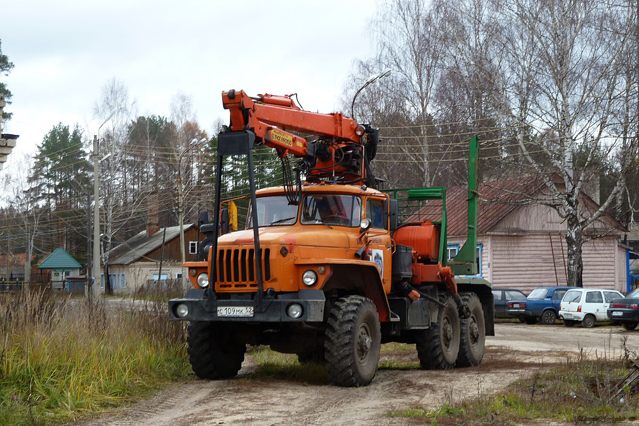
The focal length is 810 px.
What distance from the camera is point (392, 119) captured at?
38406mm

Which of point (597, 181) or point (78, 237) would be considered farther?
point (78, 237)

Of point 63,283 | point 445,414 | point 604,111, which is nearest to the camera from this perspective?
point 445,414

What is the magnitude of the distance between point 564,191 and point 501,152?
10.1 feet

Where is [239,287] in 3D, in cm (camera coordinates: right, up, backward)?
(-105, -97, -1055)

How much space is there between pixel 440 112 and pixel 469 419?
28903 mm

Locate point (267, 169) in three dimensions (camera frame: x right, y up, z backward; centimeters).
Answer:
(-265, 219, -4084)

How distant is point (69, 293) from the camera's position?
13.2 metres

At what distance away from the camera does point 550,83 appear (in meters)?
30.0

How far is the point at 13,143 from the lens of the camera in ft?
53.1

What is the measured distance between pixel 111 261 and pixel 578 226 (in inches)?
1675

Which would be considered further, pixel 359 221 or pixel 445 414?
pixel 359 221

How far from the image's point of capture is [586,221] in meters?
31.4

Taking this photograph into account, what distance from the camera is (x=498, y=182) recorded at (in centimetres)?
3656

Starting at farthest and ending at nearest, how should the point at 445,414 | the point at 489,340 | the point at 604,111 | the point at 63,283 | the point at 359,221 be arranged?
the point at 604,111
the point at 63,283
the point at 489,340
the point at 359,221
the point at 445,414

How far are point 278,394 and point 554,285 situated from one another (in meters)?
30.8

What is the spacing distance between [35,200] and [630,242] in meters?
51.0

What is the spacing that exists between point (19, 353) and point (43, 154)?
200 feet

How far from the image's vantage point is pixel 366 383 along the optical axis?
1084 cm

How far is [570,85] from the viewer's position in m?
29.7

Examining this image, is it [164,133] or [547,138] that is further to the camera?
[164,133]

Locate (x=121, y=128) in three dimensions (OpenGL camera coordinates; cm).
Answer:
(-1293, 554, -5266)

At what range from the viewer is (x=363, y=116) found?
128ft
